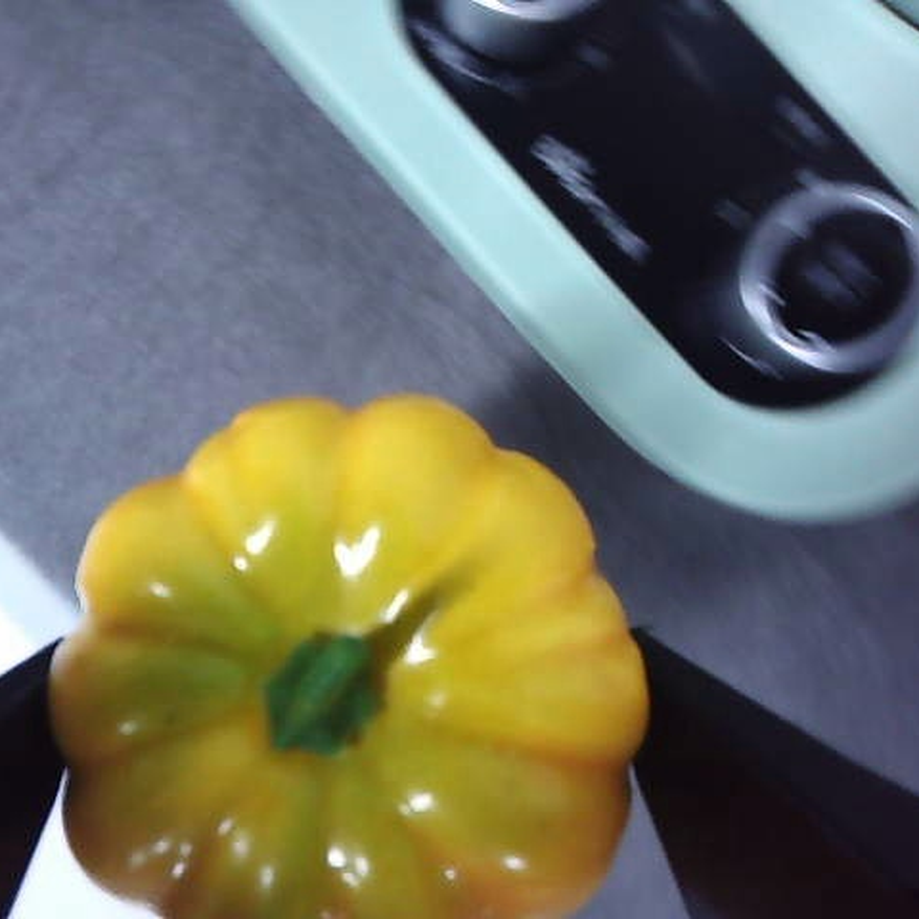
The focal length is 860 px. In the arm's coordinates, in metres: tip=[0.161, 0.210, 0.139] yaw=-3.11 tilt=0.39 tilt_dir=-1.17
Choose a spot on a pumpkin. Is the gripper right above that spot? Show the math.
Pumpkin: pixel (353, 651)
Spot straight below the gripper: (353, 663)
Offset right in the image ~ 0.004 m
Offset up in the image ~ 0.009 m
Image right, in the arm's axes = (cos(yaw), sin(yaw)) = (cos(-3.11), sin(-3.11)) = (-1.000, -0.032)
Image up, in the arm's axes = (-sin(yaw), cos(yaw)) = (0.032, -1.000)
Move = offset right * image right + offset up * image up = 0.004 * (-1.000, -0.032) + 0.009 * (0.032, -1.000) = (-0.004, -0.009) m
Goal = tip + move = (0.161, 0.210) + (-0.004, -0.009) = (0.157, 0.201) m
Distance to move = sqrt((-0.004)**2 + (-0.009)**2) = 0.010 m
Lined up (within 0.02 m)? 0.010 < 0.02, so yes
